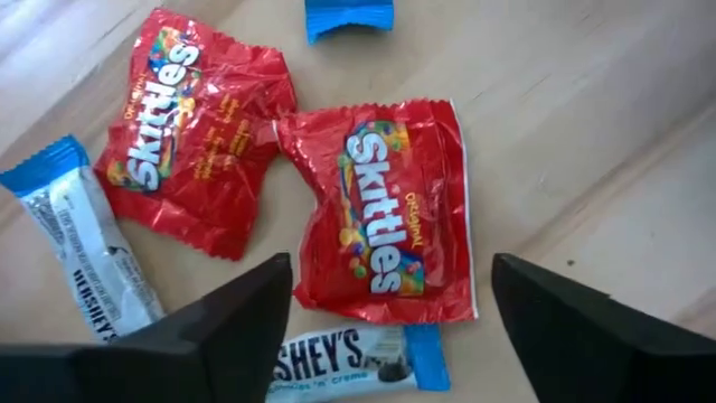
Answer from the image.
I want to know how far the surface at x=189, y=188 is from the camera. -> Approx. 5.3 inches
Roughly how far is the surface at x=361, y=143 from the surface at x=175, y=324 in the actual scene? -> Approx. 3.1 inches
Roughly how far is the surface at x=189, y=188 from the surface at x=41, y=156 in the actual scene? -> Approx. 2.3 inches
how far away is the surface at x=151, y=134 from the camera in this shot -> Approx. 5.3 inches
